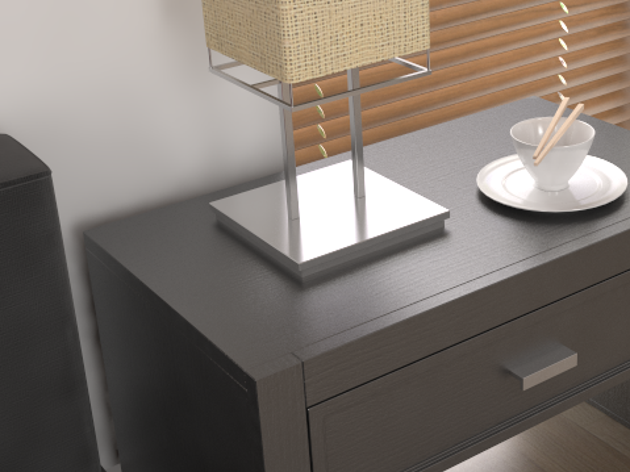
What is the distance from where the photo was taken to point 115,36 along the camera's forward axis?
1.35 meters

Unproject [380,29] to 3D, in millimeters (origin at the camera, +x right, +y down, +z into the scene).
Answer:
(67, -210, 1178)

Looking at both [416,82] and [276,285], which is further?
[416,82]

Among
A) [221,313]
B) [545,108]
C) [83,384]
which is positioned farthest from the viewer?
[545,108]

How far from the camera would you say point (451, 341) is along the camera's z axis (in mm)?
1180

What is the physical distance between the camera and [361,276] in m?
1.22

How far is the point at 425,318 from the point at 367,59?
269 mm

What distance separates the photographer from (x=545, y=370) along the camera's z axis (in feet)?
4.13

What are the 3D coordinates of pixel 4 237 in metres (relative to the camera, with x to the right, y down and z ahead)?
(-0.30, 0.00, 1.16)

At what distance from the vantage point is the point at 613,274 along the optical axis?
4.23 feet

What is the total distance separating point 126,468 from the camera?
58.7 inches

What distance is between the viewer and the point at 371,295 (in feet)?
3.88

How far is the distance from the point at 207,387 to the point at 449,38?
101 centimetres

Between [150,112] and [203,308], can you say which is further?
[150,112]

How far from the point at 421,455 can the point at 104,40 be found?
59cm

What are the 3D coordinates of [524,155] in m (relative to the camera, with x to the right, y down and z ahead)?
(0.24, -0.09, 1.34)

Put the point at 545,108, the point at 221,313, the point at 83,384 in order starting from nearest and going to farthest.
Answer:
the point at 221,313 < the point at 83,384 < the point at 545,108

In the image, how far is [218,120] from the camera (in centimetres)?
147

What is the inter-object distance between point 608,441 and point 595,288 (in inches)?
16.9

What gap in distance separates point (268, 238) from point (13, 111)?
0.32 m

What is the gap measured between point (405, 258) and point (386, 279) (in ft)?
0.16

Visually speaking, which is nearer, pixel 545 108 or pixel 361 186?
pixel 361 186

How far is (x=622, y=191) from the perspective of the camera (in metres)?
1.34
